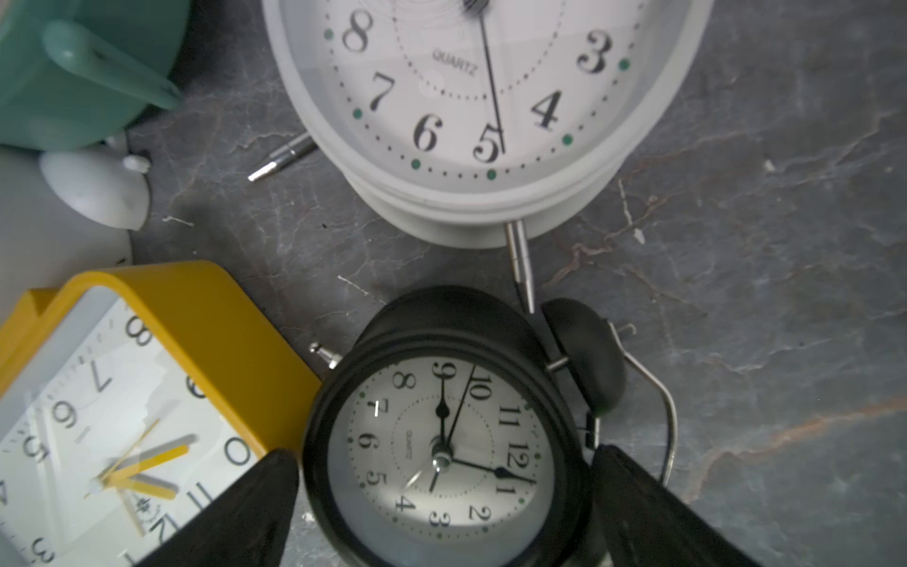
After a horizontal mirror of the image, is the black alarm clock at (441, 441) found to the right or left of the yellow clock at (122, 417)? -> left
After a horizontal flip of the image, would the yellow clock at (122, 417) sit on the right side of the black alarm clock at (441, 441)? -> yes
